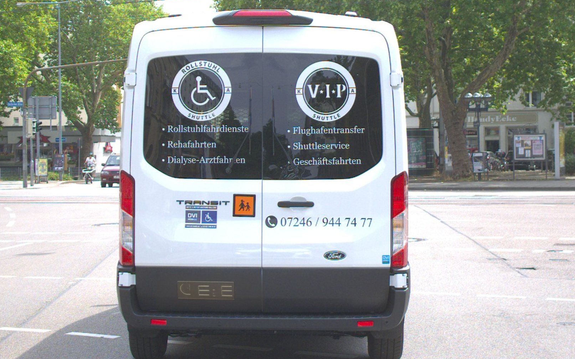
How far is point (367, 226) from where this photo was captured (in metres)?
7.71

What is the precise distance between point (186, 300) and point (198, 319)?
0.46 ft

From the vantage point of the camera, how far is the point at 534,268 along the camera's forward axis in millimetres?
15245

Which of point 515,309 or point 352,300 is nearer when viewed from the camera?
point 352,300

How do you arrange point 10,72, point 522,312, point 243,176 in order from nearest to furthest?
point 243,176 → point 522,312 → point 10,72

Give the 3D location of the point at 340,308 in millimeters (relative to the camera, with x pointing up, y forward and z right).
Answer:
(-811, 7707, 331)

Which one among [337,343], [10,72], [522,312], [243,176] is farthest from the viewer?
[10,72]

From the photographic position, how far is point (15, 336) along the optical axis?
1008cm

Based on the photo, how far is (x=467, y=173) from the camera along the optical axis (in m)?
55.9

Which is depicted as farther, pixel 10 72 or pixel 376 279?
pixel 10 72

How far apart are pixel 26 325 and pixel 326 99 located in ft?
14.5

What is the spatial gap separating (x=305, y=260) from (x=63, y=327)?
378 cm

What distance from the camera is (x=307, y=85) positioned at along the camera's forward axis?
25.3ft

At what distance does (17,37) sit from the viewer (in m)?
73.6

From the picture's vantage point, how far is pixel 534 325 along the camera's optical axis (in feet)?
35.5

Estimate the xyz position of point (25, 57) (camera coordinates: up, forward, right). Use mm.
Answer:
(7083, 70664, -15240)

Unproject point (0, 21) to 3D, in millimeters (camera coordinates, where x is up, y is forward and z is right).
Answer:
(9915, 76730, -18167)

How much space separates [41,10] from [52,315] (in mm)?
66845

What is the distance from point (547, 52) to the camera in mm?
61713

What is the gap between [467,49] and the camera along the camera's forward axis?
61.8 metres

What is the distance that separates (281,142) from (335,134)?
1.14 feet

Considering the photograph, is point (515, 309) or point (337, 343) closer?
point (337, 343)

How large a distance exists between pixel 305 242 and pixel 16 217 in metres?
21.0
